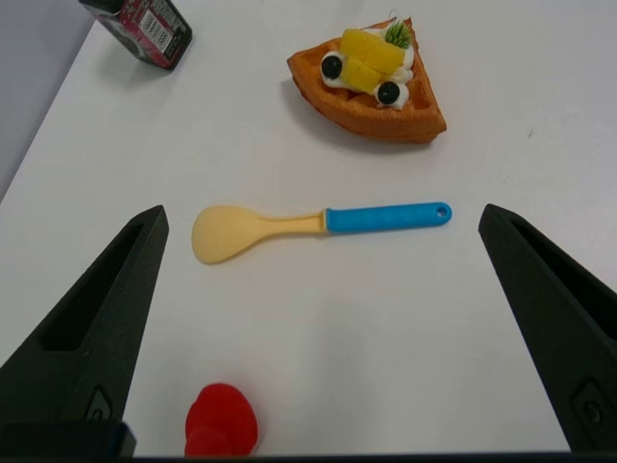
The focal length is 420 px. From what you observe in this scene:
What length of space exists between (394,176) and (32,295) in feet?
0.994

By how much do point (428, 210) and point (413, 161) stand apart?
3.7 cm

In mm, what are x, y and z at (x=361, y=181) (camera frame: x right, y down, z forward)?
(35, -33, 280)

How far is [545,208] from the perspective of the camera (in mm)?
246

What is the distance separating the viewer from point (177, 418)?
278mm

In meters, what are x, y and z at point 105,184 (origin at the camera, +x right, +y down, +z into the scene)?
(-0.168, -0.038, 0.338)

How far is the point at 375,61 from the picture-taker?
0.238 meters

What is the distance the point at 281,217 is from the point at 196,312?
0.301ft

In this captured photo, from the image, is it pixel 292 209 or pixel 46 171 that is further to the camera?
pixel 46 171

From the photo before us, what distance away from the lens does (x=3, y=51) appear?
328 mm

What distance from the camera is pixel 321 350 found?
26.4 cm

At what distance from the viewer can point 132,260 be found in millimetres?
91

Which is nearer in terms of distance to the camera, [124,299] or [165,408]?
[124,299]

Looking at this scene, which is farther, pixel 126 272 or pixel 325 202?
pixel 325 202

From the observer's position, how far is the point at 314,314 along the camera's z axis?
270 mm

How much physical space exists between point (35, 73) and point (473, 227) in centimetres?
38.0

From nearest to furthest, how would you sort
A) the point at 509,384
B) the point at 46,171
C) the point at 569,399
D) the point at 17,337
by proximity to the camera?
the point at 569,399
the point at 509,384
the point at 17,337
the point at 46,171

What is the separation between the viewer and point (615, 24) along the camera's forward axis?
0.258 meters

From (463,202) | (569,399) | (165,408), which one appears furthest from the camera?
(165,408)

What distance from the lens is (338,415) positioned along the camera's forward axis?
0.828 feet

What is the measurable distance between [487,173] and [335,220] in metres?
0.099

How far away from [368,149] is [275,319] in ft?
0.429

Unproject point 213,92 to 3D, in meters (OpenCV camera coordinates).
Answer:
(-0.076, -0.111, 0.329)
